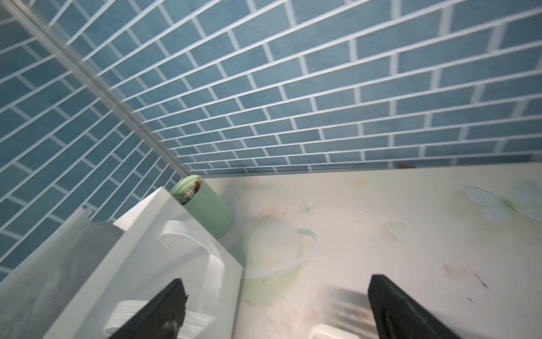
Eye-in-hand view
What is the separation between the fingertips and the green pencil holder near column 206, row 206, in m? Just the number. -> 0.448
